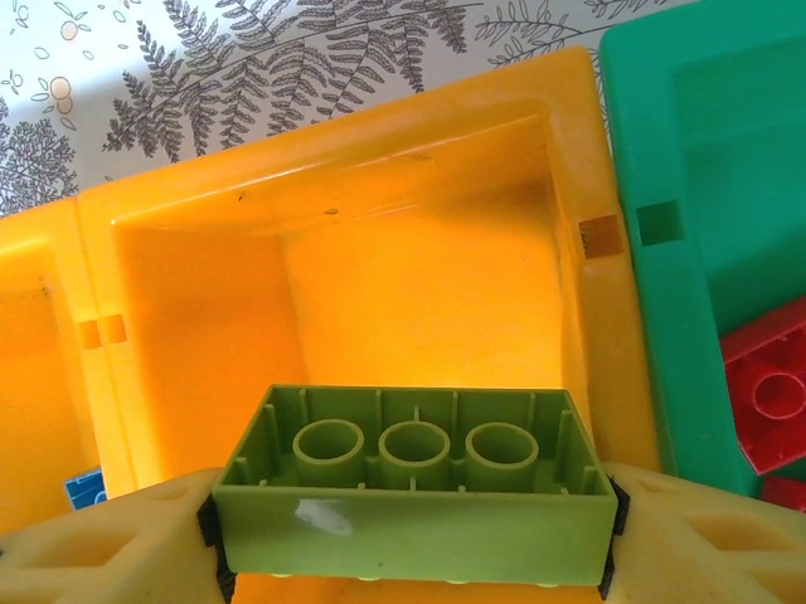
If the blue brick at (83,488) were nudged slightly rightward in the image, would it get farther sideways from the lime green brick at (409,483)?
no
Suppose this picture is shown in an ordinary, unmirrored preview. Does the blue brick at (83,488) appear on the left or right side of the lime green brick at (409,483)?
left
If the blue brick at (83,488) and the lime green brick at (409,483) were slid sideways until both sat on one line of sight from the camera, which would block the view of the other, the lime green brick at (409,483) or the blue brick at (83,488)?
the lime green brick
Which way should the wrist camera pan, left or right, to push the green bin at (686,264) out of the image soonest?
left
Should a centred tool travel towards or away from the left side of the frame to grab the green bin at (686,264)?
away from
